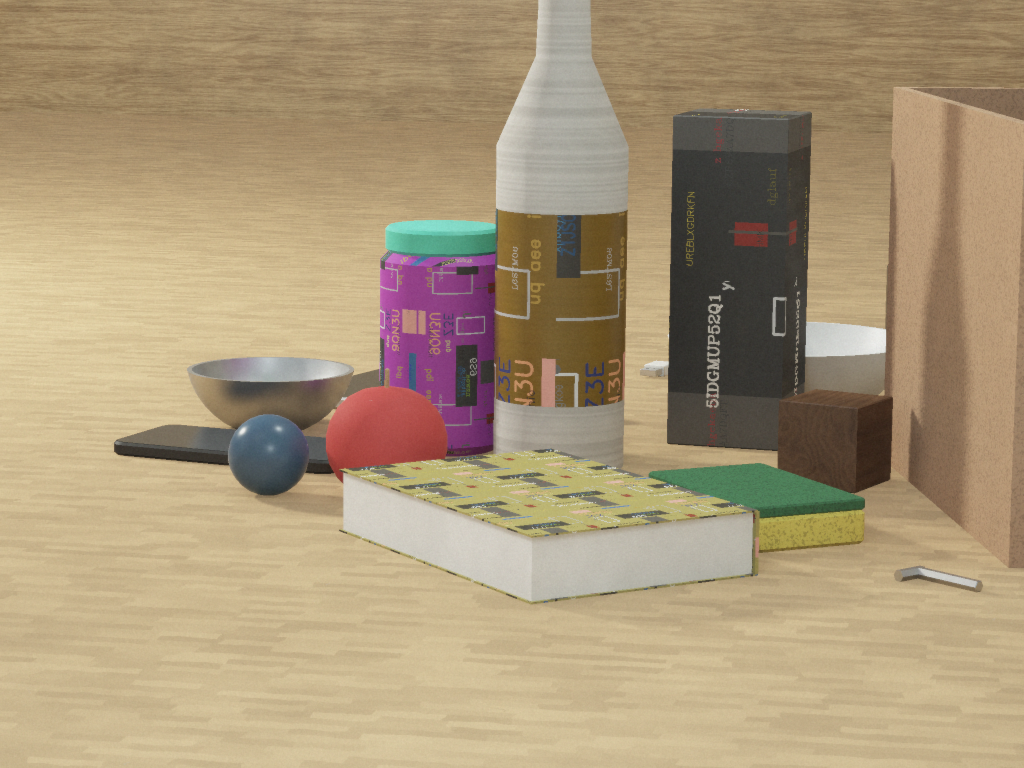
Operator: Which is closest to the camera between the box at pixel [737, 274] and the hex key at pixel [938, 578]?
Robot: hex key
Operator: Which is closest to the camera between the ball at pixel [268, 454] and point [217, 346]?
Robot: ball at pixel [268, 454]
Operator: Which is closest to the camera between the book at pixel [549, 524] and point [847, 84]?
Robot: book at pixel [549, 524]
